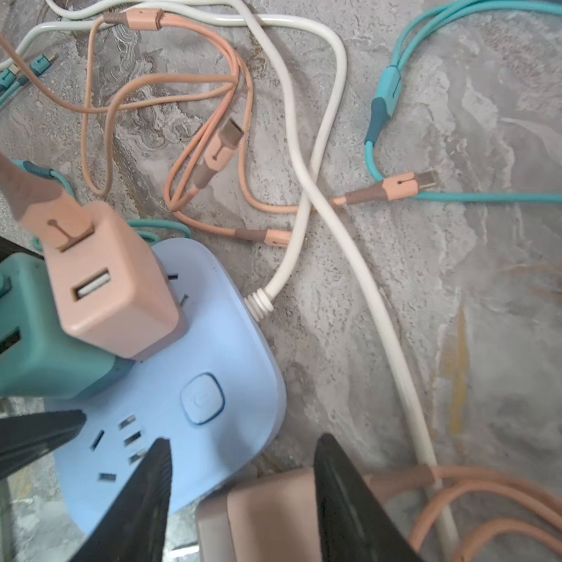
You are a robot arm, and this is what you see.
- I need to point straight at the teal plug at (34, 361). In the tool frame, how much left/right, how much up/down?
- left 5.6 cm, then up 2.6 cm
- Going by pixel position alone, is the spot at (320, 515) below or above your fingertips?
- below
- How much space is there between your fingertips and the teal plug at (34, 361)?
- 6.3 cm
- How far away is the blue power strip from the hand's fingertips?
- 2.7 cm
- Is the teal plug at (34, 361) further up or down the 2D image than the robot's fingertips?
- up
